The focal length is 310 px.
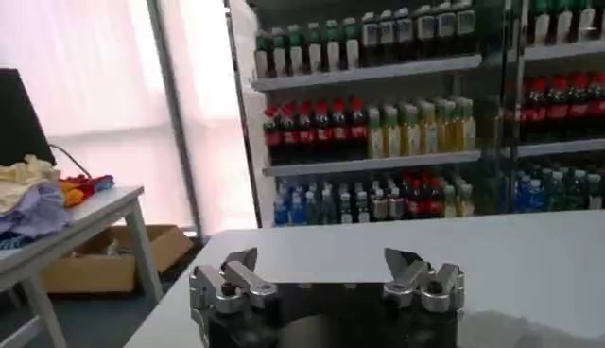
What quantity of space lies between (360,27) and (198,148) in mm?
1269

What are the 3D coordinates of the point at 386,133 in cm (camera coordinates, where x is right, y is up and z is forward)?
(33.6, 17.9, 126.6)

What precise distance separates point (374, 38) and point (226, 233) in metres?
0.979

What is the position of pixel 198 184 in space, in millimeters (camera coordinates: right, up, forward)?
(-696, -46, 2076)

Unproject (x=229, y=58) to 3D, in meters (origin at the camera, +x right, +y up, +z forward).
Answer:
(-0.437, 0.706, 1.834)

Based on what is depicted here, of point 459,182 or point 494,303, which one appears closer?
point 494,303

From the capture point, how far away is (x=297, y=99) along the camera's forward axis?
5.165 feet

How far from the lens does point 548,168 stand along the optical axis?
130.9 centimetres

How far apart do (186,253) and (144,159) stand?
69.4 centimetres

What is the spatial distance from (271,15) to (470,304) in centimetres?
151.1

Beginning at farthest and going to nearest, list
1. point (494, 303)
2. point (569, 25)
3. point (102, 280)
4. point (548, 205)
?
point (102, 280)
point (548, 205)
point (569, 25)
point (494, 303)

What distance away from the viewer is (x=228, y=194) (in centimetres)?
207.7

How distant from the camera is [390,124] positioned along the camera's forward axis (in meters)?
1.265

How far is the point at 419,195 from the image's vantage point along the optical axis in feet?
4.248

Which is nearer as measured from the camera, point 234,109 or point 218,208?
point 234,109

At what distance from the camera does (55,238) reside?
708mm

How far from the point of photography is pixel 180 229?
203.5cm

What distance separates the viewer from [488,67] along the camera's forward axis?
113.6 centimetres

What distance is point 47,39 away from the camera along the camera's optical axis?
1.906m

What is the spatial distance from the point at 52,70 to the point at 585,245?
262.2cm

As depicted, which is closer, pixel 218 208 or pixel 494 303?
pixel 494 303

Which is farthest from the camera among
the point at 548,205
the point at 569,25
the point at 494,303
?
the point at 548,205

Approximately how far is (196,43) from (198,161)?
711mm
